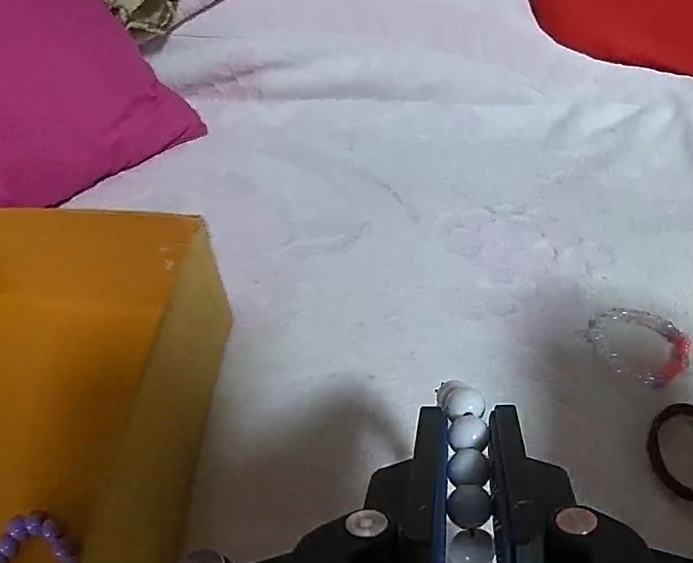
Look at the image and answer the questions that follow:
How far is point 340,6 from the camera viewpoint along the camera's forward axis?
471 millimetres

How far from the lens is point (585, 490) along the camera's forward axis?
7.34 inches

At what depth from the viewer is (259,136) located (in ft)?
1.298

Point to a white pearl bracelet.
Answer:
(469, 470)

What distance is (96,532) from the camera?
0.400 ft

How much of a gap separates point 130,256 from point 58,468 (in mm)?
98

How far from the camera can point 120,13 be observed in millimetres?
393

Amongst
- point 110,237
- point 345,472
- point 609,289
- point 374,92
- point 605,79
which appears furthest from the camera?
point 605,79

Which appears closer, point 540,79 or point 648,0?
point 540,79

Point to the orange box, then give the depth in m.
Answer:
[59,384], 0.220 m

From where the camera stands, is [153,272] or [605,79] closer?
[153,272]

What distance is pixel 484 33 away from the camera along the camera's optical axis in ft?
1.567

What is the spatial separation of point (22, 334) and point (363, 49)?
1.232 ft

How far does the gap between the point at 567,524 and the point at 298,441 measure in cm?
15.0

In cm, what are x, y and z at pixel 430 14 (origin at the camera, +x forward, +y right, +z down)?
(47.8, 7.4, -27.0)

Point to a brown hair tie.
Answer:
(689, 453)

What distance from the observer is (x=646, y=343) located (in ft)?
0.785

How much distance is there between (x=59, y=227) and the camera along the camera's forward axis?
0.719 ft

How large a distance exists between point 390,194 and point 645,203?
181mm

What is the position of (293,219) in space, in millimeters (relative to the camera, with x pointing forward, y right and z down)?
(308, -32, -36)
